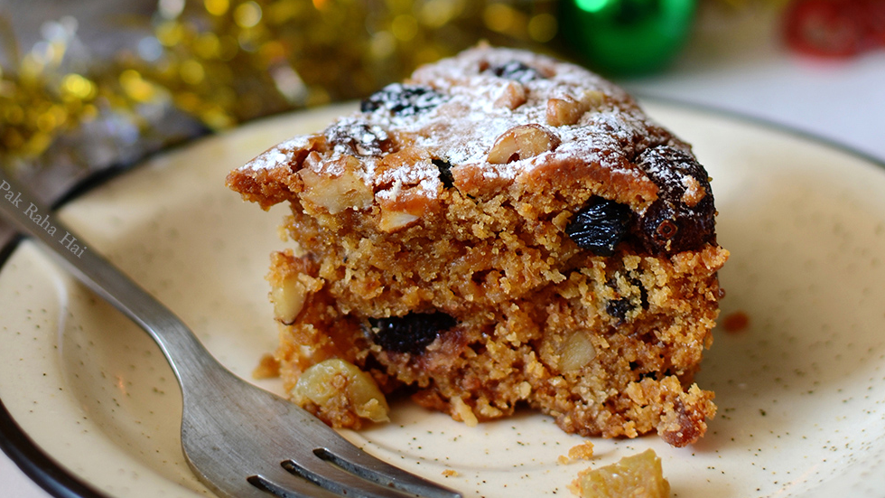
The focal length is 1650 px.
how far between the dark raisin at pixel (672, 204) and the cake crumb at pixel (626, 491)
Report lengths in inches. Use a full sentence. The distance from the dark raisin at pixel (672, 204) to the cake crumb at pixel (626, 491) is 2.0in.
how far between the point at (864, 275) and the green christmas ornament ball at pixel (625, 4)
Report lengths in inches. Use a full sentence. The distance from the point at (864, 275) to the green christmas ornament ball at pixel (625, 4) is 4.6in.
how far between the point at (200, 293) and the point at (648, 337)
Report lengths in inches. Use a full sentence. The distance from the point at (200, 293) to the point at (648, 337) is 3.7in.
Guess how far the green christmas ornament ball is from the lens. Report lengths in inches. Use a full sentence. From the lens, the green christmas ornament ball is about 16.7in away.
